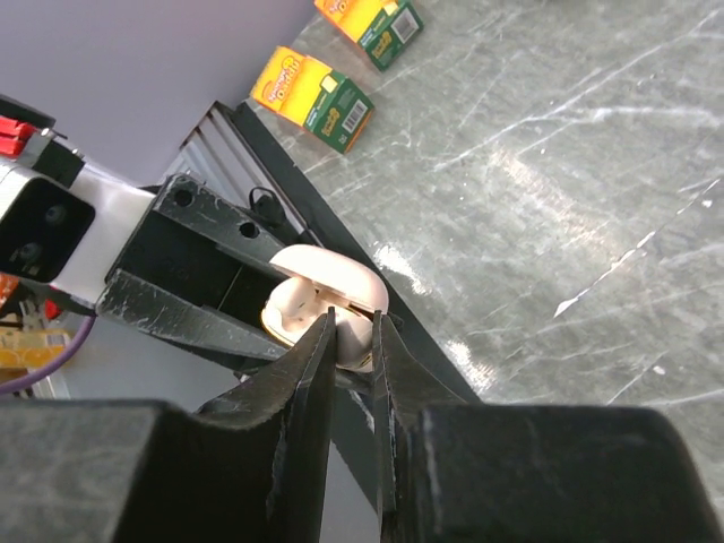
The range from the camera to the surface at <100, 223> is 209 mm.
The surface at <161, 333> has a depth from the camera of 194 mm.
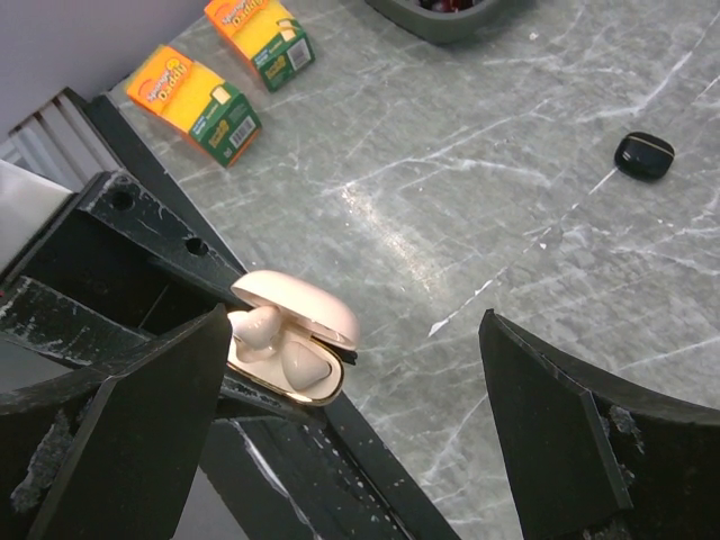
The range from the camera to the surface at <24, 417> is 63 mm.
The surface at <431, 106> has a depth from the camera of 513 mm.
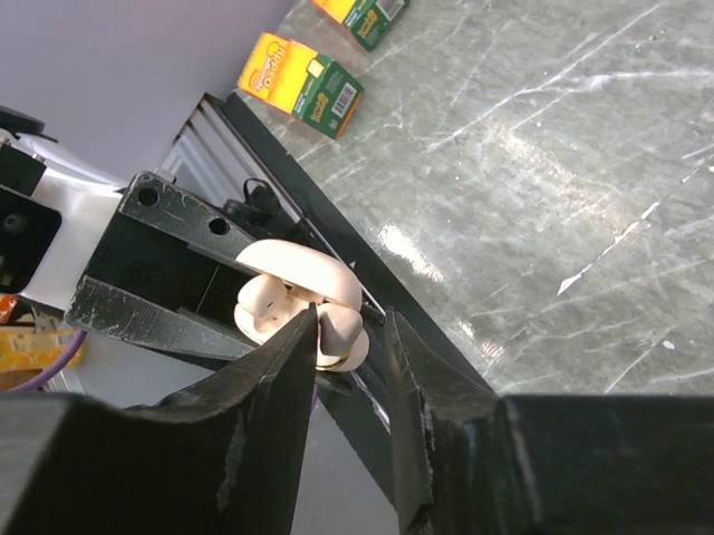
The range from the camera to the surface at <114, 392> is 701 mm.
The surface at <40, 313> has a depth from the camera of 824 mm.
